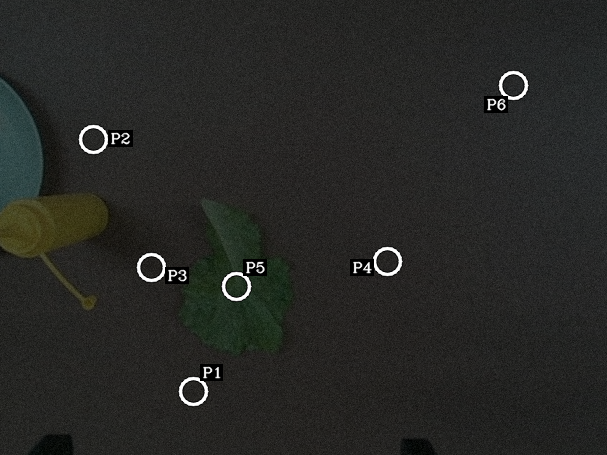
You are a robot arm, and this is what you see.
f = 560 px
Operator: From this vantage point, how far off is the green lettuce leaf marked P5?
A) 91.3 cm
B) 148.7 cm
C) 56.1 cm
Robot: C)
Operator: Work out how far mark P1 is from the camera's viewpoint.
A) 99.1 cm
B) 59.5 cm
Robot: B)
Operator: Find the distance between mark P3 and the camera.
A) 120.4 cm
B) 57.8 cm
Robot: B)
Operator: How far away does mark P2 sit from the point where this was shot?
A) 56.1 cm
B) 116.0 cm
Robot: A)
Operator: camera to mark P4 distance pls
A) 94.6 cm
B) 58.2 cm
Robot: B)
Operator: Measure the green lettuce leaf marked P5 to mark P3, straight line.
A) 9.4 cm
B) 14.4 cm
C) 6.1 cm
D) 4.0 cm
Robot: A)
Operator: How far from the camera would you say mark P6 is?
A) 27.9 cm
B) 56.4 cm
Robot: B)
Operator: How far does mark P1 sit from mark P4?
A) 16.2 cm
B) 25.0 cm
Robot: B)
